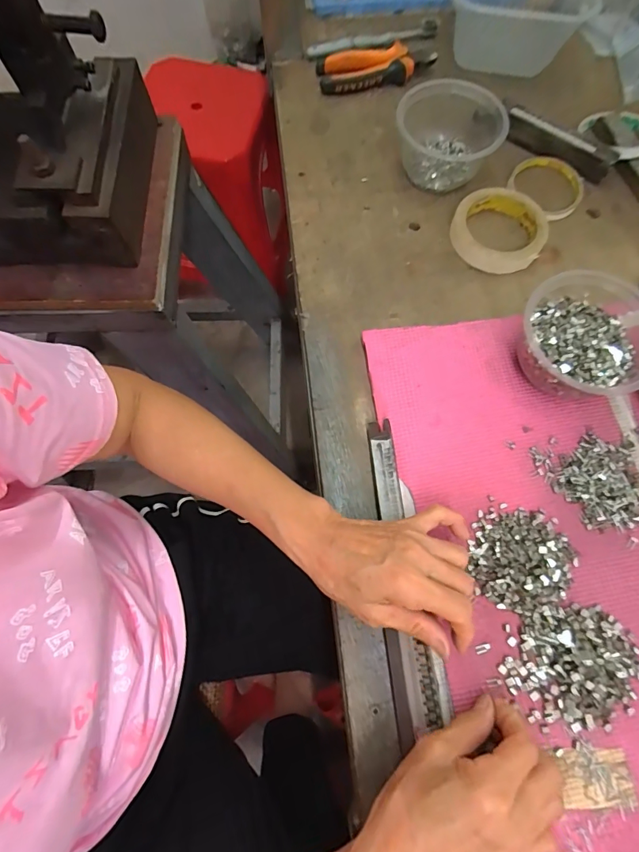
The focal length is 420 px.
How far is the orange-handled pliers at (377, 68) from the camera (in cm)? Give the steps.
Opposite edges: (318, 76), (437, 58)
Actual span across the line of sight ≈ 15.4 cm
Apparent span = sqrt((437 - 318)^2 + (76 - 58)^2) = 120 px
Depth = focal length * actual span / apparent span = 420 * 15.4 / 120 = 53.9 cm
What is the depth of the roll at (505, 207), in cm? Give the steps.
Opposite edges: (449, 231), (548, 231)
Actual span across the line of sight ≈ 10.7 cm
Apparent span = 548 - 449 = 99 px
Depth = focal length * actual span / apparent span = 420 * 10.7 / 99 = 45.4 cm
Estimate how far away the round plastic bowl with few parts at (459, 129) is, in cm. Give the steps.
Opposite edges: (443, 78), (443, 193)
Actual span across the line of sight ≈ 12.9 cm
Apparent span = 193 - 78 = 115 px
Depth = focal length * actual span / apparent span = 420 * 12.9 / 115 = 47.1 cm
